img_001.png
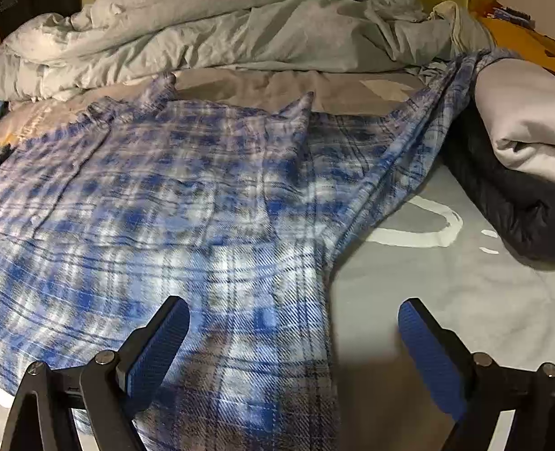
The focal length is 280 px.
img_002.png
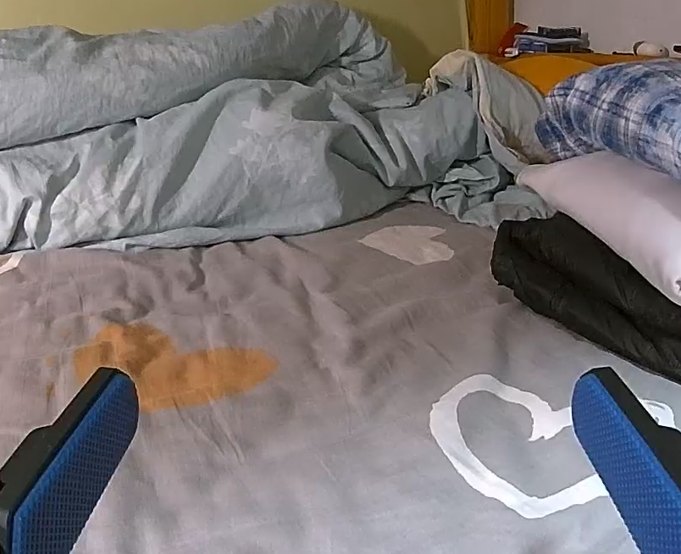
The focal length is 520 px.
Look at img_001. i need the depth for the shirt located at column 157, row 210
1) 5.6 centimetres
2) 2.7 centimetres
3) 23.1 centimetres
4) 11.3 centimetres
3) 23.1 centimetres
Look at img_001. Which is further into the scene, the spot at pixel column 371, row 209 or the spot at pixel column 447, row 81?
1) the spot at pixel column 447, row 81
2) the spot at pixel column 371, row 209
1) the spot at pixel column 447, row 81
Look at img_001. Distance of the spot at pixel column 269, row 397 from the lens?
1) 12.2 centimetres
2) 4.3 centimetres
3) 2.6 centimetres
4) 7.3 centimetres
1) 12.2 centimetres
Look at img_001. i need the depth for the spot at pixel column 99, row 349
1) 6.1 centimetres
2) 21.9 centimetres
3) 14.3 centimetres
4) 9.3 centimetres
3) 14.3 centimetres
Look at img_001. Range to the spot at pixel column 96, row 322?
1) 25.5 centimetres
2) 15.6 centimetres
2) 15.6 centimetres
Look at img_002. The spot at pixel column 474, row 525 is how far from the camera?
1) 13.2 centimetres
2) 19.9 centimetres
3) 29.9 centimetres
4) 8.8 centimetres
2) 19.9 centimetres
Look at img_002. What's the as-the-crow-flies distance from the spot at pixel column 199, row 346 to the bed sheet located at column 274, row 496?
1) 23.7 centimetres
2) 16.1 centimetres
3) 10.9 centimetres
2) 16.1 centimetres
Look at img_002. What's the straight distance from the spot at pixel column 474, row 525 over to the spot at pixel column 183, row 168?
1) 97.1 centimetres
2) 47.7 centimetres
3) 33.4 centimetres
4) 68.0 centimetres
2) 47.7 centimetres
